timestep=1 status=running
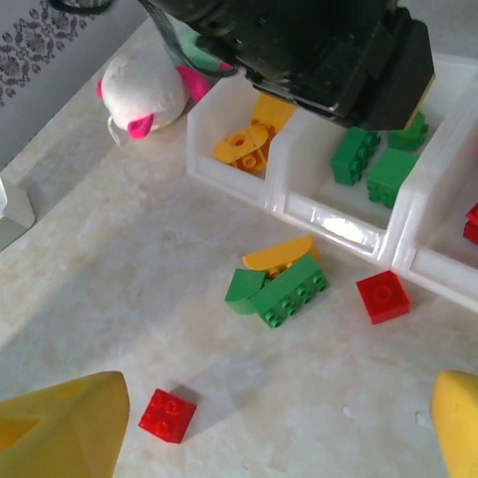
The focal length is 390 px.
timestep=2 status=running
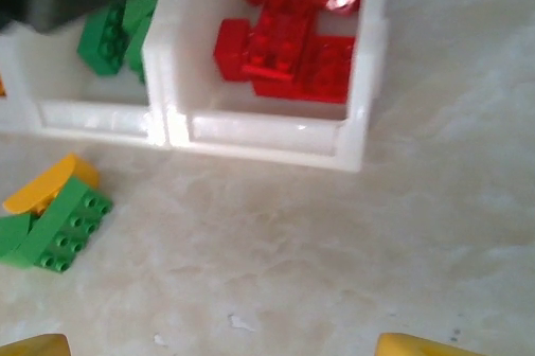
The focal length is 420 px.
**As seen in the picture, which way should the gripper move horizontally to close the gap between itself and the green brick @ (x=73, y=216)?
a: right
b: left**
b: left

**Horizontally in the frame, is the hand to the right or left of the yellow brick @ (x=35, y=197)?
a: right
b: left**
a: right

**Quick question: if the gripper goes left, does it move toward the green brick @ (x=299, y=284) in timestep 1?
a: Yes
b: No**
b: No

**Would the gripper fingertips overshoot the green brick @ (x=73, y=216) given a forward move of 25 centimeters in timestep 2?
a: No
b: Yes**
b: Yes

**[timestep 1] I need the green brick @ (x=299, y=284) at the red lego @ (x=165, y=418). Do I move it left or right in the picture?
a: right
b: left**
b: left

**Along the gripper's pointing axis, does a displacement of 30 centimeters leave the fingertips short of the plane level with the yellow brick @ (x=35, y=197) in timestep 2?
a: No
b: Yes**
a: No

